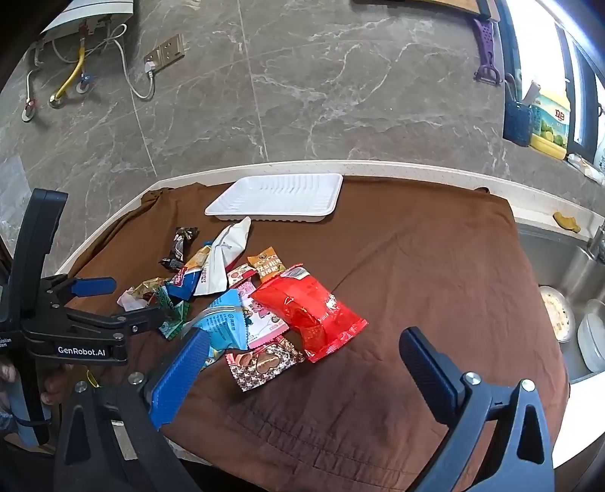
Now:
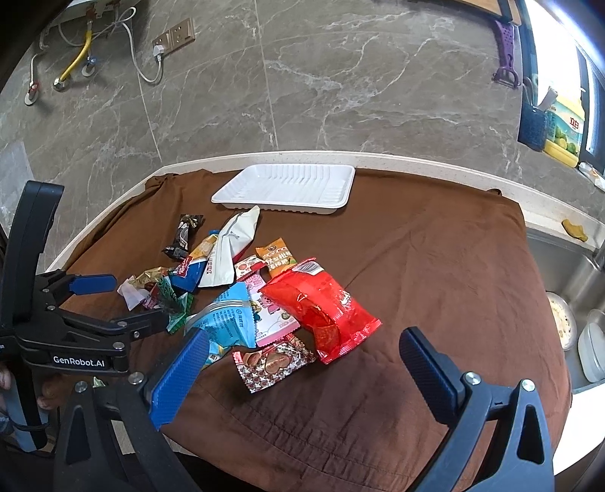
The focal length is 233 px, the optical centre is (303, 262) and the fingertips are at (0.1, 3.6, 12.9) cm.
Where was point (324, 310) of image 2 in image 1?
[310, 312]
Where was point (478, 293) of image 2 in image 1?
[468, 292]
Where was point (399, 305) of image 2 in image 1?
[386, 306]
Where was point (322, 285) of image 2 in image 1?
[308, 288]
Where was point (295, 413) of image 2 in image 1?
[287, 410]
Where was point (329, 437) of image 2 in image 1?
[319, 433]
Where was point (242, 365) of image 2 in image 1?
[235, 366]
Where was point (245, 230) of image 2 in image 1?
[237, 240]
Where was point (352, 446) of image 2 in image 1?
[342, 442]
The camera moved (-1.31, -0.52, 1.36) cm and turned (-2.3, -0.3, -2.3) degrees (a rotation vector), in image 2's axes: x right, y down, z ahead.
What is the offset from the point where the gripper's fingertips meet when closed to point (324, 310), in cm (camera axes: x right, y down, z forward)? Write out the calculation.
Match in image 1: (310, 312)
Lens distortion: small
With the camera's turn undone = (310, 312) rotated by (2.3, 0.3, 2.3) degrees = (309, 303)
Shift in x = 309 - 324 = -15 px
Pixels from centre = 309 - 303 = 6 px
Depth = (focal length * move right - pixels from centre * move ahead) / shift = (233 * (-1.31) - 6 * 1.36) / (-15) = (-305.23 - 8.16) / (-15) = -313.39 / (-15) = 20.9 cm
Right of the camera = (x - centre x) * depth / focal length = (324 - 303) * 20.9 / 233 = 1.9 cm
Down from the camera = (y - centre y) * depth / focal length = (310 - 262) * 20.9 / 233 = 4.3 cm
From the fingertips = (right, down, depth) - fingertips = (1.9, 4.3, 20.9) - (0.1, 3.6, 12.9) = (1.8, 0.7, 8.0) cm
Between the fingers? no
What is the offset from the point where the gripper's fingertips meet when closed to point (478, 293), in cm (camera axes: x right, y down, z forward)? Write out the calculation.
Match in image 1: (468, 292)
Lens distortion: too large to triangulate
Depth ~ 25.0 cm
Right of the camera ~ 23.8 cm
Down from the camera ~ 4.2 cm
From the fingertips = (right, down, depth) - fingertips = (23.8, 4.2, 25.0) - (0.1, 3.6, 12.9) = (23.7, 0.6, 12.1) cm
Between the fingers? no
